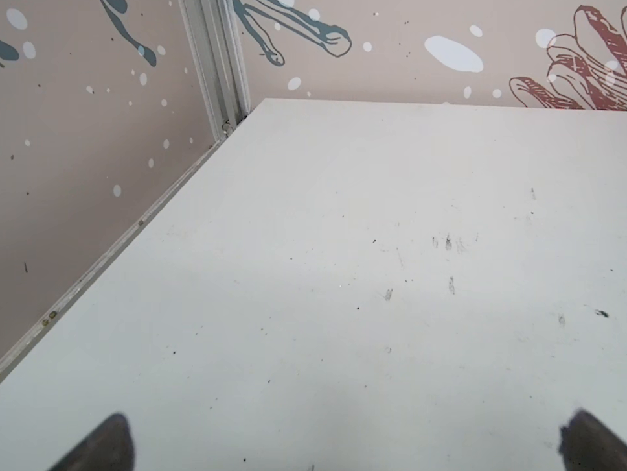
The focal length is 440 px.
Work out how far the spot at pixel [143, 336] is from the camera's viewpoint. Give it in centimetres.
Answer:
Looks like 27.8 centimetres.
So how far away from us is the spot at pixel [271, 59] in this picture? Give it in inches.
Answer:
It's about 20.0 inches away.
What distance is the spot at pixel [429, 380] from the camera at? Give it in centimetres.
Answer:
I'd say 23.0 centimetres.
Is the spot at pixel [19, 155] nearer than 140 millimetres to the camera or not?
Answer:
no
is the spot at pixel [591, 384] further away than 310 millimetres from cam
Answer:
no
